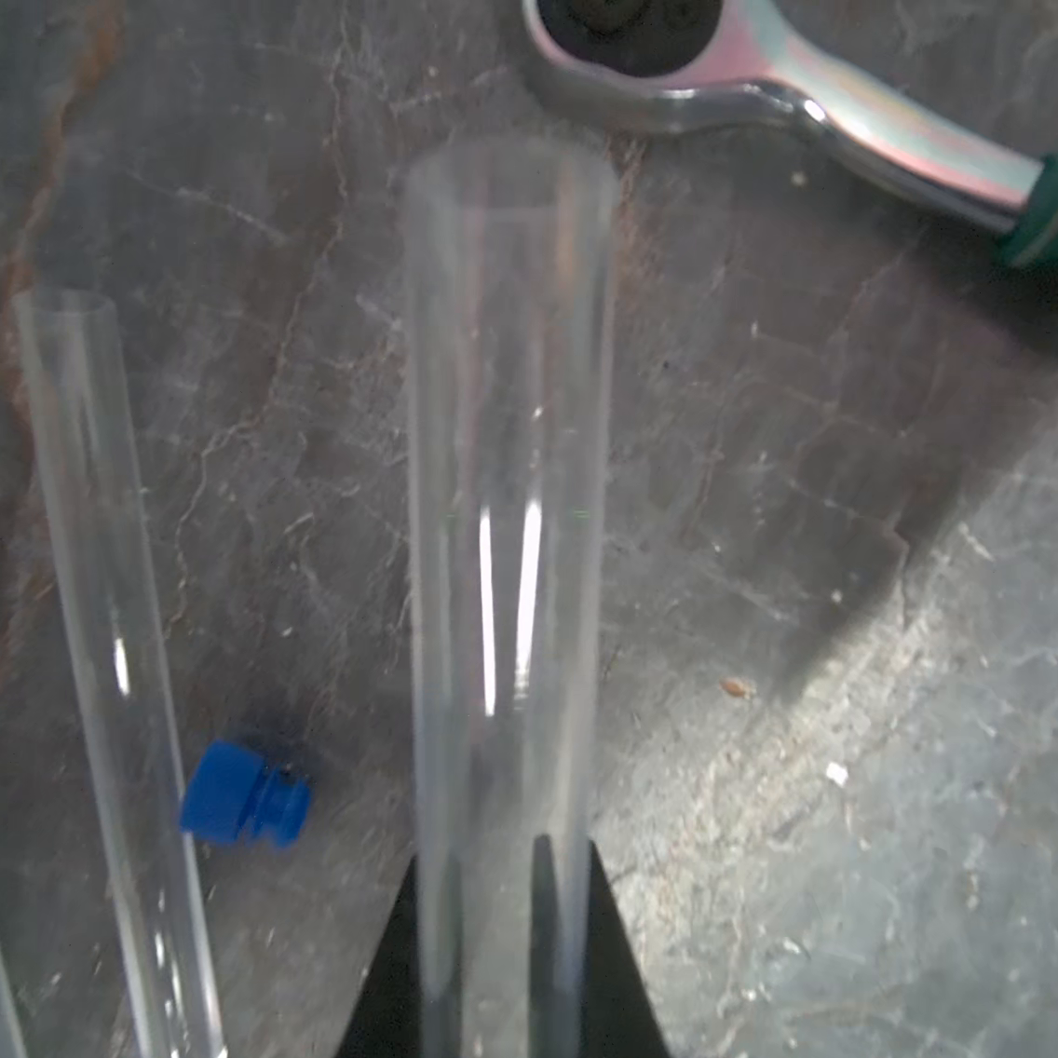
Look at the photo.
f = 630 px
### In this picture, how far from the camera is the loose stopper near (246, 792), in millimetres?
112 mm

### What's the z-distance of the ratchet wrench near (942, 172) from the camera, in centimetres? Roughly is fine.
10 cm

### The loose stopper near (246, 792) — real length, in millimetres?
22 mm

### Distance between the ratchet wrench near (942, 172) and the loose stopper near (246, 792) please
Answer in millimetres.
156 mm

